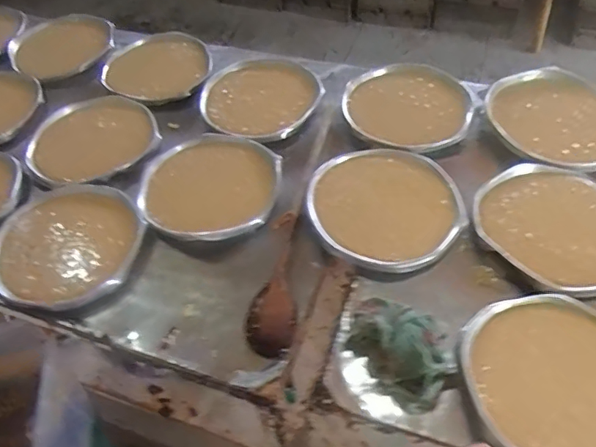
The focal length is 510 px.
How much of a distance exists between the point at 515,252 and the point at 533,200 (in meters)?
0.096

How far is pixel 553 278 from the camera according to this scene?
61.1 cm

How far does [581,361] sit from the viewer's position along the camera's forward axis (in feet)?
1.794

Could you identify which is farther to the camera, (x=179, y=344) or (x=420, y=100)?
(x=420, y=100)

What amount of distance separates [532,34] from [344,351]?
7.453 ft

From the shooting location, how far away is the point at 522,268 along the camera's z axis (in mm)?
618

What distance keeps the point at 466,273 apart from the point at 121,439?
31.89 inches

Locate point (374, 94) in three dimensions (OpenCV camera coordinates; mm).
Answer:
(124, -208, 832)

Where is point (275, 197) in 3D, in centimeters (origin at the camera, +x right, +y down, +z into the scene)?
(-3.2, -3.6, 71.2)

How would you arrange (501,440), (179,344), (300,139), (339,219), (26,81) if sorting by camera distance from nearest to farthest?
(501,440) < (179,344) < (339,219) < (300,139) < (26,81)

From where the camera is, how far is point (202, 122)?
0.851 m

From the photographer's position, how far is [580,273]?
61.7 cm

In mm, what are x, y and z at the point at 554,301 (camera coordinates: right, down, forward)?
(291, 89, 588)

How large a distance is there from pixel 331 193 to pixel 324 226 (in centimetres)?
5.5

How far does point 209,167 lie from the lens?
2.582ft

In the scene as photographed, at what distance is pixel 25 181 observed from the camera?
788 millimetres

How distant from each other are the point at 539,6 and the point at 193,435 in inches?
94.93

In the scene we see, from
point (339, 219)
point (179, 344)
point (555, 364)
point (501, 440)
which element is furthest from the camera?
point (339, 219)

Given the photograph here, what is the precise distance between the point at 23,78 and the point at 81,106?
0.170m

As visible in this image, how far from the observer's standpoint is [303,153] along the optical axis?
30.42 inches

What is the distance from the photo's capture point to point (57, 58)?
1014mm

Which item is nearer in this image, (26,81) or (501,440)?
(501,440)

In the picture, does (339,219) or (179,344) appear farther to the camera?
(339,219)
